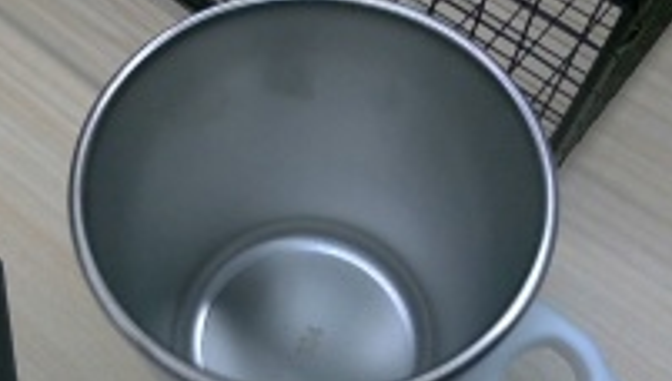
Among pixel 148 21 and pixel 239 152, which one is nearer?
pixel 239 152

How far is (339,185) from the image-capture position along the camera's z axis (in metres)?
0.18

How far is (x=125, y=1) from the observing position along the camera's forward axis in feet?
0.93

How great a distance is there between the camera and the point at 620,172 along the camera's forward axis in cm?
25.8

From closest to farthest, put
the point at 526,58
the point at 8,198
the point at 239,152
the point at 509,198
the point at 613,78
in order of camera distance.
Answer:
1. the point at 509,198
2. the point at 239,152
3. the point at 613,78
4. the point at 8,198
5. the point at 526,58

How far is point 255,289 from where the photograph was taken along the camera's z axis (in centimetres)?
18.9

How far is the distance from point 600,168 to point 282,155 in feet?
0.43

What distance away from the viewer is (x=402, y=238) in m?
0.18

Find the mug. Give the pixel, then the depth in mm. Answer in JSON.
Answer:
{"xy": [315, 248], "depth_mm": 193}

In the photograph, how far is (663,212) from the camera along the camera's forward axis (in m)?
0.25

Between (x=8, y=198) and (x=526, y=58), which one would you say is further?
(x=526, y=58)

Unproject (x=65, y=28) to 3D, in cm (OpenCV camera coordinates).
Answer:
(-10.3, -6.1, 27.4)

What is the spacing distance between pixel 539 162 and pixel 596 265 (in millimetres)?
117

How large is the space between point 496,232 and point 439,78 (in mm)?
34

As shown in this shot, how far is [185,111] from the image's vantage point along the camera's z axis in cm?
15.8

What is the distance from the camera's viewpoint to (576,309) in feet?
0.76

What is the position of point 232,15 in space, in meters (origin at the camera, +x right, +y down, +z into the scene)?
(-0.021, -0.036, 0.150)

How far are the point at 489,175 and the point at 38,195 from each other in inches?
6.17
